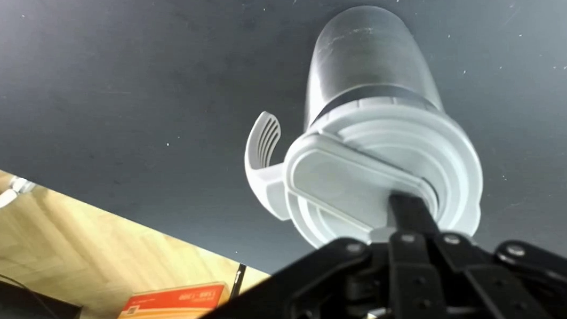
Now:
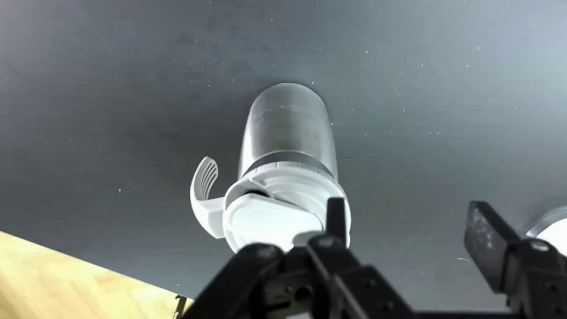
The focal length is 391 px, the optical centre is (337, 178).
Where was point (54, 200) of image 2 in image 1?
[100, 157]
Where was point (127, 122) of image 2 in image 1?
[171, 63]
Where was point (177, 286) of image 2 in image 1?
[236, 253]
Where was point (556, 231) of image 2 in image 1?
out of view
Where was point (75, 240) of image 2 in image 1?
[126, 201]
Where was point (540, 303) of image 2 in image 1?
on the gripper
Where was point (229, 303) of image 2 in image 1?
on the gripper
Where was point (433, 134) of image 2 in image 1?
[558, 69]
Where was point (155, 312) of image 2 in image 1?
[219, 269]
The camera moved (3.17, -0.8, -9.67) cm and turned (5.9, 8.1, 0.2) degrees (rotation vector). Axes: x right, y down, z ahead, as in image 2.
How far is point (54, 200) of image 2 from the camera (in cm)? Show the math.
Same point in image 1: (100, 157)
Lens distortion: small
With the camera's turn undone = (100, 157) rotated by (-5.9, -8.1, -0.2) degrees = (17, 198)
Shift in x = 17 − 54 = -37 px
Pixels from centre = 17 − 337 = -320 px
Depth = (focal length × move right − pixels from centre × move ahead) ÷ shift = (391 × 3.17 − (-320) × (-9.67)) ÷ (-37) = (1239.47 − 3094.4) ÷ (-37) = -1854.93 ÷ (-37) = 50.1 cm
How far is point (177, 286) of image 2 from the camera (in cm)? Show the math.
Same point in image 1: (236, 253)
Lens distortion: small
With the camera's turn undone = (236, 253) rotated by (-5.9, -8.1, -0.2) degrees = (171, 301)
Shift in y = 301 − 286 = 15 px
Pixels from centre = 301 − 178 = 123 px
Depth = (focal length × move down − pixels from centre × move ahead) ÷ shift = (391 × (-0.8) − 123 × (-9.67)) ÷ 15 = (-312.8 − (-1189.41)) ÷ 15 = 876.61 ÷ 15 = 58.4 cm
